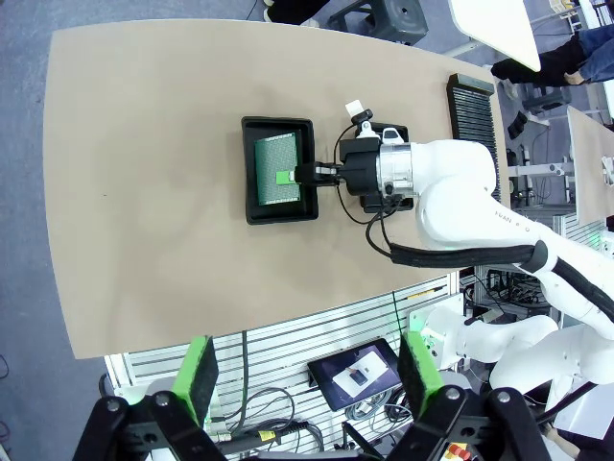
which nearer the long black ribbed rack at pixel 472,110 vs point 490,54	long black ribbed rack at pixel 472,110
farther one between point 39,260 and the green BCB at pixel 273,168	point 39,260
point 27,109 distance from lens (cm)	102.2
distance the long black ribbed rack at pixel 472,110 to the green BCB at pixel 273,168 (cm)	60.5
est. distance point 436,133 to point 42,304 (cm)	156.0
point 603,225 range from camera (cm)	190.1
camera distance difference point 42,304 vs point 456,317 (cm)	16.0
